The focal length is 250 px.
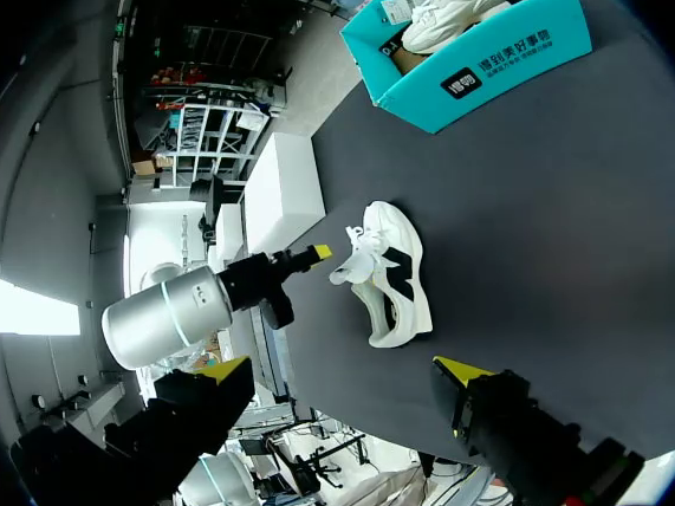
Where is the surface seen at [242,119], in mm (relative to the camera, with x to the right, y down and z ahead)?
(-1384, -1973, 3088)

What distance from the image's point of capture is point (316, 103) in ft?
7.474

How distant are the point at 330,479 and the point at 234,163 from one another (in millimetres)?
5646

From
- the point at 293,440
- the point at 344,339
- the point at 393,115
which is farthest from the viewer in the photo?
the point at 293,440

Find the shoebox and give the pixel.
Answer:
(478,67)

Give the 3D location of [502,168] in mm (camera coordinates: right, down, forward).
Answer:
(262, -141, 316)

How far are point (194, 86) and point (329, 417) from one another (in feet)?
13.696

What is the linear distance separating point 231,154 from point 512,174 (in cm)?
445.0

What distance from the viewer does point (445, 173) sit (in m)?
0.409

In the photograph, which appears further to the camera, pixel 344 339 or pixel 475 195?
pixel 344 339

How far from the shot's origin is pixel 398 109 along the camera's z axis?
0.346 meters

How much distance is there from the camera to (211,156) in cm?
397.7

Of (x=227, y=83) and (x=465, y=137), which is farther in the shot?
(x=227, y=83)

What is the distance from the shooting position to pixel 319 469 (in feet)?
7.278

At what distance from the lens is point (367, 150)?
58.1cm

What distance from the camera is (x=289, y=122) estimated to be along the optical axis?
2814 mm

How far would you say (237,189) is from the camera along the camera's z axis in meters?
4.008

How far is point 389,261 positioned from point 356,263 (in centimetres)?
6.1
